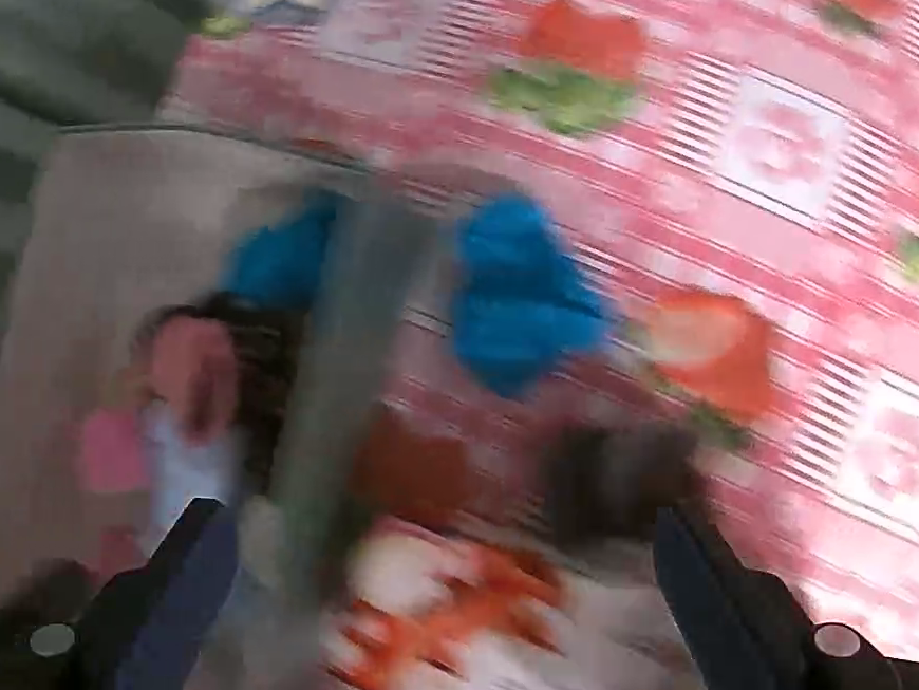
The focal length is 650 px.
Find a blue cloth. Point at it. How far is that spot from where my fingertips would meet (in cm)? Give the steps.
Where the fingertips would meet: at (449, 507), depth ≈ 12.9 cm
Blue cloth: at (528, 310), depth ≈ 27.8 cm
Forward = object depth - fingertip depth = 27.8 - 12.9 = 14.9 cm
Right of the fingertips ≈ 3.5 cm
Down from the fingertips ≈ -4.4 cm
Straight-line distance = √(forward² + right² + down²) = √(14.9² + 3.5² + (-4.4)²) = 15.9 cm
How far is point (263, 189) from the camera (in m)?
0.35
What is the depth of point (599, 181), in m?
0.33
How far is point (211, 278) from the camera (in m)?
0.38
